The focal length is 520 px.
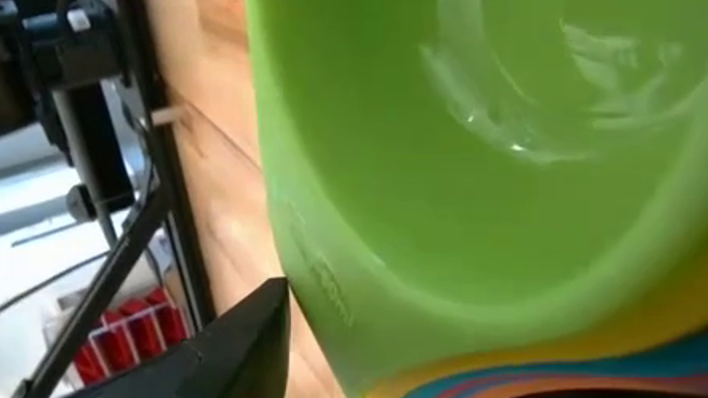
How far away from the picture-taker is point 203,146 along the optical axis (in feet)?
1.318

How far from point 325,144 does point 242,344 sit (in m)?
0.042

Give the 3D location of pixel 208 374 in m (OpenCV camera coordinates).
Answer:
(-0.018, 0.022, 0.063)

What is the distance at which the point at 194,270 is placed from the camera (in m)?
0.544

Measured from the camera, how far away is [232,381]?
0.063m

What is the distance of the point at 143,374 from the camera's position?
0.206 feet

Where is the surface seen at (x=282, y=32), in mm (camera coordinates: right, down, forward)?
(-13, -30, 95)

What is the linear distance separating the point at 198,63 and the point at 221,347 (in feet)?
0.987

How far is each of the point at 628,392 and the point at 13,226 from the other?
3888 mm

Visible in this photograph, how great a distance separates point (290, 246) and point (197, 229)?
0.440 meters

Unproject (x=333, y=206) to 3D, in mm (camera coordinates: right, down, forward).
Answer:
(-4, 1, 95)

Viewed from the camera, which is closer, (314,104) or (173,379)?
(173,379)

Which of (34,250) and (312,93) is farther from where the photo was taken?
(34,250)

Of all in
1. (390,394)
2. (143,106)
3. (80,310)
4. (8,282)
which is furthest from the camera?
(8,282)

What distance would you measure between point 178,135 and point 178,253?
0.478ft

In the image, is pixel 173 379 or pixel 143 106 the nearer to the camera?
pixel 173 379

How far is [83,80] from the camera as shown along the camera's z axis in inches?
16.07

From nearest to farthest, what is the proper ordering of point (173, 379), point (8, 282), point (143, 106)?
1. point (173, 379)
2. point (143, 106)
3. point (8, 282)

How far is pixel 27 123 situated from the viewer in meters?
0.388

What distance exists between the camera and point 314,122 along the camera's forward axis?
0.323 ft

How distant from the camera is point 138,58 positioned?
416 mm

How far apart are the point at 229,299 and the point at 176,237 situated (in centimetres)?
8.3

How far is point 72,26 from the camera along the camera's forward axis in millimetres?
400
